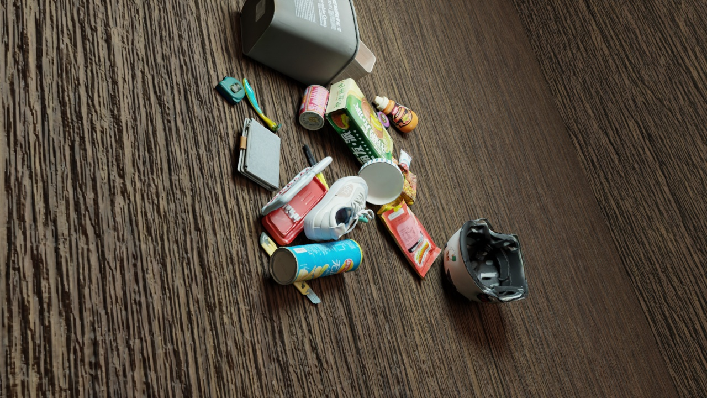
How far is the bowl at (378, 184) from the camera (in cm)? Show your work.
Edge pixels: (380, 158), (380, 205)
Real span parallel to the image plane ≈ 11.7 cm
Span in the image = 205 - 158 = 47 px
Focal length ≈ 510 px
Distance = focal length * real span / span in the image = 510 * 11.7 / 47 = 127.0 cm
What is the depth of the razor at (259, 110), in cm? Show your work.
Edge pixels: (242, 80), (279, 129)
Real span parallel to the image plane ≈ 13.3 cm
Span in the image = sqrt((279 - 242)^2 + (129 - 80)^2) = 61 px
Distance = focal length * real span / span in the image = 510 * 13.3 / 61 = 111.2 cm
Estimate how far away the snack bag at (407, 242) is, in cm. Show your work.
Edge pixels: (382, 205), (429, 268)
Real span parallel to the image plane ≈ 20.3 cm
Span in the image = sqrt((429 - 382)^2 + (268 - 205)^2) = 79 px
Distance = focal length * real span / span in the image = 510 * 20.3 / 79 = 131.1 cm
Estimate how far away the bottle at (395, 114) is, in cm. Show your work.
Edge pixels: (375, 96), (415, 127)
Real span parallel to the image plane ≈ 14.8 cm
Span in the image = sqrt((415 - 375)^2 + (127 - 96)^2) = 51 px
Distance = focal length * real span / span in the image = 510 * 14.8 / 51 = 148.0 cm
